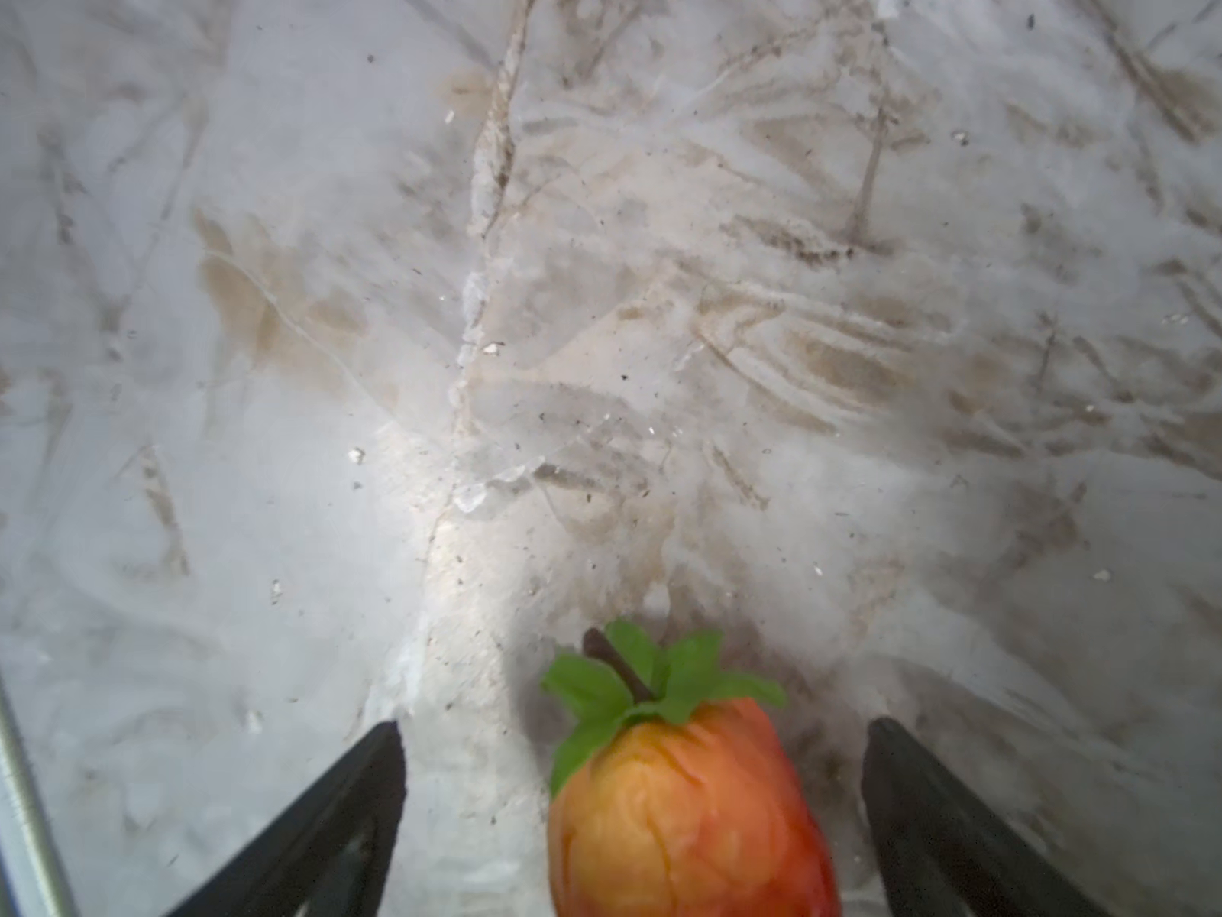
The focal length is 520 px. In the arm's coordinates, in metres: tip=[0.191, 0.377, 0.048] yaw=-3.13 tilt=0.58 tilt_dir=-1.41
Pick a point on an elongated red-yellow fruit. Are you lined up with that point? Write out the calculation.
Elongated red-yellow fruit: at (684, 832)
Going straight down, the gripper lands at: (631, 746)
Offset right in the image ≈ 0.010 m
Offset up in the image ≈ -0.005 m
Image right, in the arm's axes = (cos(yaw), sin(yaw)) = (cos(-3.13), sin(-3.13)) = (-1.000, -0.012)
Image up, in the arm's axes = (-sin(yaw), cos(yaw)) = (0.012, -1.000)
Move = offset right × image right + offset up × image up = 0.010 × (-1.000, -0.012) + (-0.005) × (0.012, -1.000) = (-0.010, 0.005) m
Goal = tip + move = (0.191, 0.377) + (-0.010, 0.005) = (0.181, 0.382) m
Length of the move = √((-0.010)² + 0.005²) = 0.011 m
Lined up (within 0.02 m)? 0.011 < 0.02, so yes
